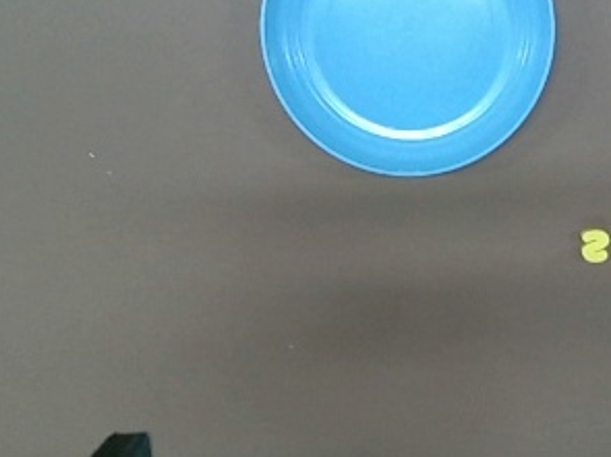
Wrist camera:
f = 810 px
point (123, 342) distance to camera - 65.1 cm
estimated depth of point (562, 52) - 53.3 cm
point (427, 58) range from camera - 54.4 cm
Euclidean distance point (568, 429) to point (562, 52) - 28.8 cm
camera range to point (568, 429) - 60.8 cm
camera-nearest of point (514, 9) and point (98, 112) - point (514, 9)
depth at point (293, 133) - 58.3 cm
